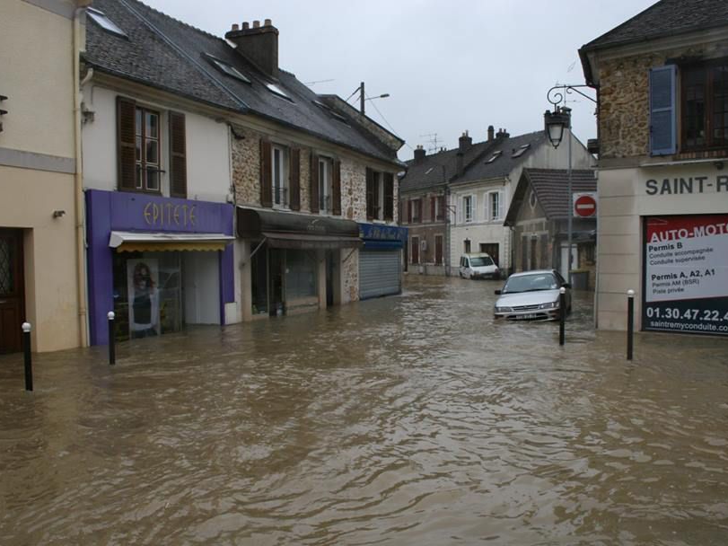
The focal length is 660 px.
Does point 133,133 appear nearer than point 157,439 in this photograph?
No

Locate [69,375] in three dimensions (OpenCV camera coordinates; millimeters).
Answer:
(-4054, 1415, 9110)

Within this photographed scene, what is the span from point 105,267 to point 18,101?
10.3 ft

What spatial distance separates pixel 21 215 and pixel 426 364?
266 inches

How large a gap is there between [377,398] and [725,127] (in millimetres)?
8561

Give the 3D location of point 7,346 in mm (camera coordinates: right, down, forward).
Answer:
(-5715, 1173, 10613)

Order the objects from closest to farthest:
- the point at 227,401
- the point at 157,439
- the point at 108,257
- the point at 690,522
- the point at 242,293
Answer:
1. the point at 690,522
2. the point at 157,439
3. the point at 227,401
4. the point at 108,257
5. the point at 242,293

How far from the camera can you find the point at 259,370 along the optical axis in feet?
32.2

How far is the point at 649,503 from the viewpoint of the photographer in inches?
182

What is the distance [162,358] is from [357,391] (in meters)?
4.09

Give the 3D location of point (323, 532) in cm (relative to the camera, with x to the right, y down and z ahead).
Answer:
(-26, 167, 424)

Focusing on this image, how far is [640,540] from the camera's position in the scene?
407cm

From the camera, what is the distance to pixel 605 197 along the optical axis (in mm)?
12998

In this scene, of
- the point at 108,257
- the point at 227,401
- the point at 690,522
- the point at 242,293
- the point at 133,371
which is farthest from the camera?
the point at 242,293

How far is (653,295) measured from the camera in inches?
504

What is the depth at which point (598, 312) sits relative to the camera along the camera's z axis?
13240 millimetres

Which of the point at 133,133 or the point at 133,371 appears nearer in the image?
the point at 133,371

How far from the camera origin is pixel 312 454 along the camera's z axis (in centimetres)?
578

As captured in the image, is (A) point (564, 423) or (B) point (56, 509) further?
(A) point (564, 423)

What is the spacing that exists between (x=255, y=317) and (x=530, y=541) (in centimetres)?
1336

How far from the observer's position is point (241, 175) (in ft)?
53.1

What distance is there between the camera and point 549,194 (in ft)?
96.3

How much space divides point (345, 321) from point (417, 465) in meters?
11.2
